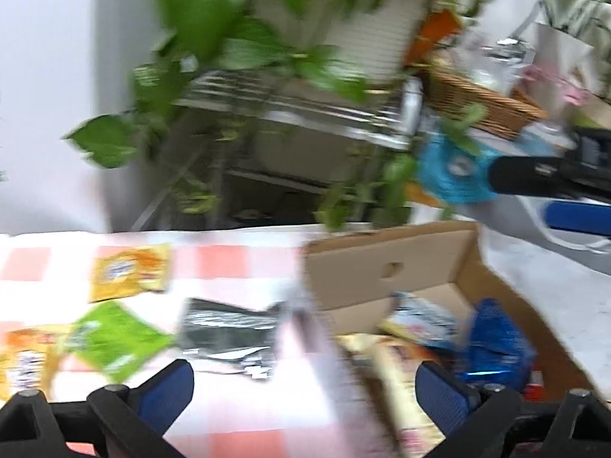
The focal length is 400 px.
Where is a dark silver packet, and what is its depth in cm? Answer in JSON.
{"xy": [230, 335], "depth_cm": 29.8}
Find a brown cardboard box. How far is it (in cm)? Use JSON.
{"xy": [421, 255], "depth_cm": 36.9}
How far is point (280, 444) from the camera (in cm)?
26.7
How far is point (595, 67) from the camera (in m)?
0.533
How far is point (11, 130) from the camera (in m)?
0.331
